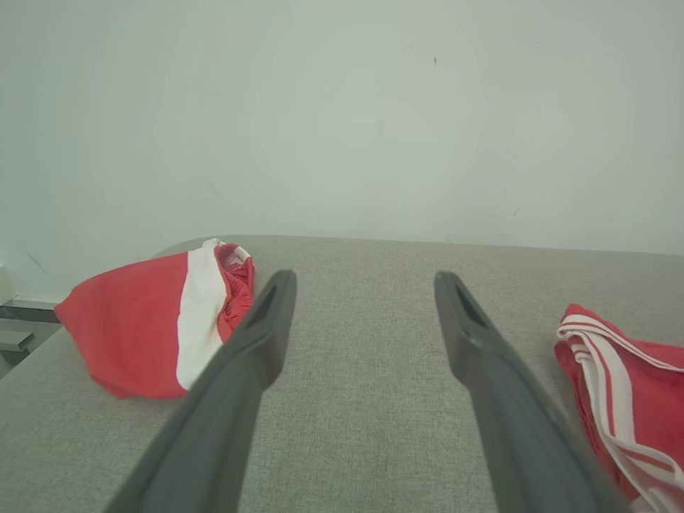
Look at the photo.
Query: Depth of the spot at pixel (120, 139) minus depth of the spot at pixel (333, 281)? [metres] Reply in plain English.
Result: The range offset of the spot at pixel (120, 139) beyond the spot at pixel (333, 281) is 0.280 metres.
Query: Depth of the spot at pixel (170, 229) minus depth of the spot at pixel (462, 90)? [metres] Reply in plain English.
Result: The range offset of the spot at pixel (170, 229) beyond the spot at pixel (462, 90) is 0.156 metres.
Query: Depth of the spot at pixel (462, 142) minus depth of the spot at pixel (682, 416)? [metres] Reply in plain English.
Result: The range offset of the spot at pixel (462, 142) beyond the spot at pixel (682, 416) is 0.411 metres.
